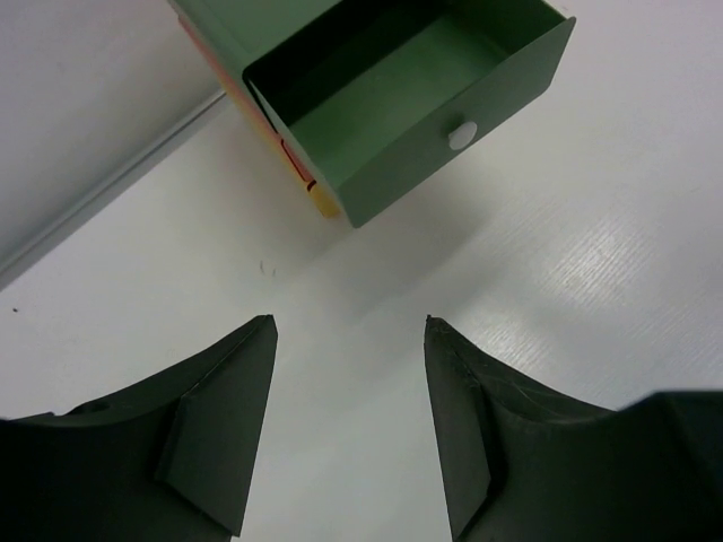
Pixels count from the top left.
Q: For this photo, is point column 618, row 285 or point column 523, row 90 closer to the camera?
A: point column 523, row 90
Q: Quick one: depth of point column 667, row 193 (centimetres)?
A: 42.9
Q: Tell me the distance from the viewpoint to point column 90, row 43. [centimetres]
A: 48.4
Q: Of point column 484, row 129 and point column 512, row 524, which sits deeper in the scene?
A: point column 484, row 129
